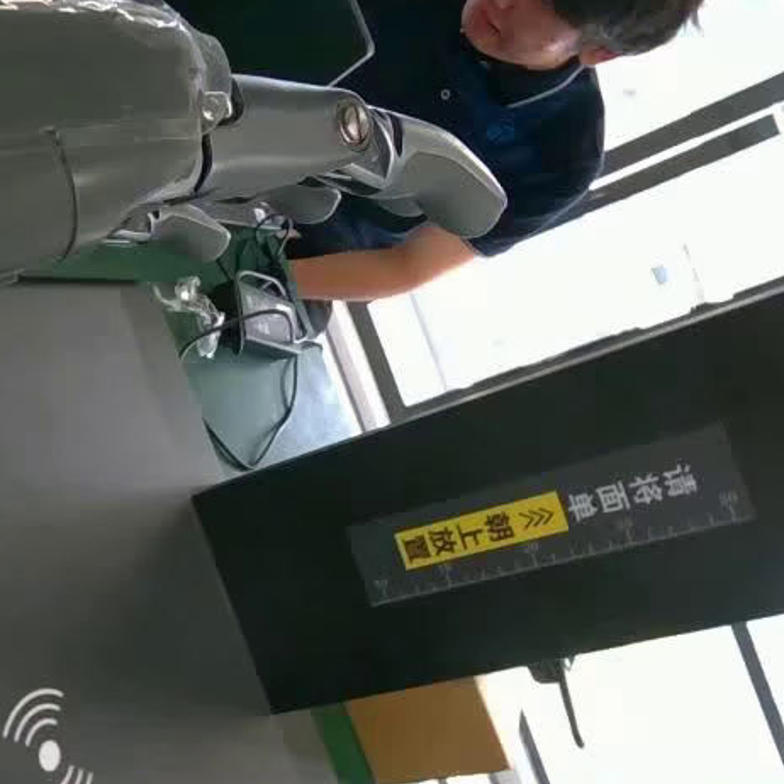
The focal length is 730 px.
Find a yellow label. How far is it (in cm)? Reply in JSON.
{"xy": [523, 521], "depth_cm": 37.0}
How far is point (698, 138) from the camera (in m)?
2.27
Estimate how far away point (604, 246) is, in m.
2.43
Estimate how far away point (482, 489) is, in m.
0.38
